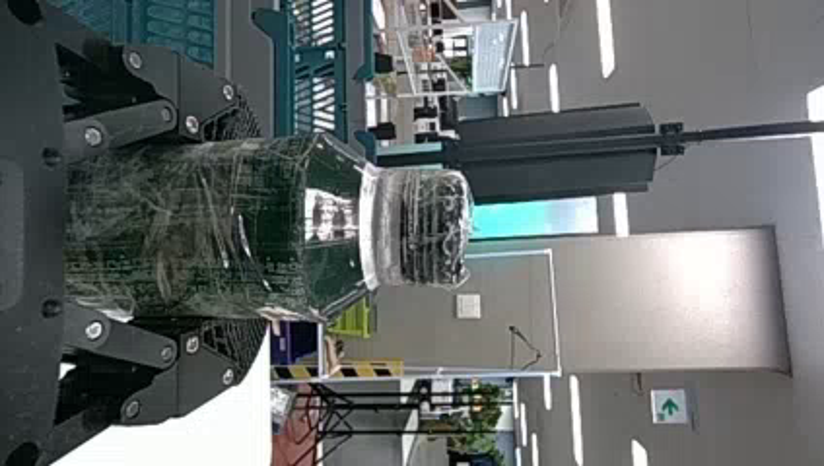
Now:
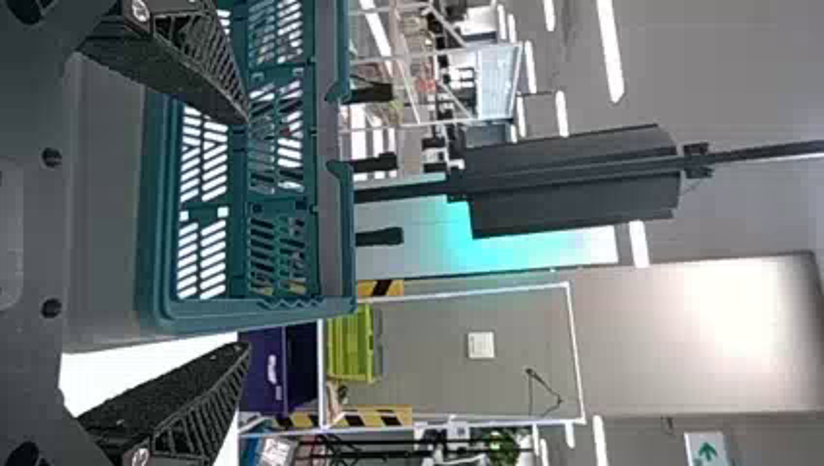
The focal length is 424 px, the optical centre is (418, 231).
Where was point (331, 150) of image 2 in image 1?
[358, 122]
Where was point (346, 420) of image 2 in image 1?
[342, 372]
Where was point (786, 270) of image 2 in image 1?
[749, 243]
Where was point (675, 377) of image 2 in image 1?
[643, 337]
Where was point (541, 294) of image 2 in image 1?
[525, 260]
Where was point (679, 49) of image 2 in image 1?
[669, 28]
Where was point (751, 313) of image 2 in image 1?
[714, 281]
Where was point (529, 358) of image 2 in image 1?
[513, 318]
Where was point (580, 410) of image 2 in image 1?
[556, 364]
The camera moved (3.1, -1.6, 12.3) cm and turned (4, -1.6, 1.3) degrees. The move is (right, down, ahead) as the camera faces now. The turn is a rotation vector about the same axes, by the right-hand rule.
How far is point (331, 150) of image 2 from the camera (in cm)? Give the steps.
In image 1: (358, 122)
Lens distortion: small
Without the rotation = (358, 122) rotated by (-4, 1.6, -1.3) degrees = (369, 155)
Parallax in x = 369 - 331 = 38 px
Pixels from centre = 369 - 418 = -49 px
Depth = (focal length * move right - pixels from centre * move ahead) / parallax = (424 * 3.1 - (-49) * 12.3) / 38 = (1314.4 - (-602.7)) / 38 = 1917.1 / 38 = 50.4 cm
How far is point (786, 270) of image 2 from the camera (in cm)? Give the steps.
In image 1: (749, 243)
Lens distortion: small
Without the rotation = (749, 243) rotated by (-4, 1.6, -1.3) degrees = (770, 265)
Parallax in x = 770 - 786 = -16 px
Pixels from centre = 770 - 418 = 352 px
Depth = (focal length * move right - pixels from centre * move ahead) / parallax = (424 * 3.1 - 352 * 12.3) / (-16) = (1314.4 - 4329.6) / (-16) = -3015.2 / (-16) = 188.4 cm
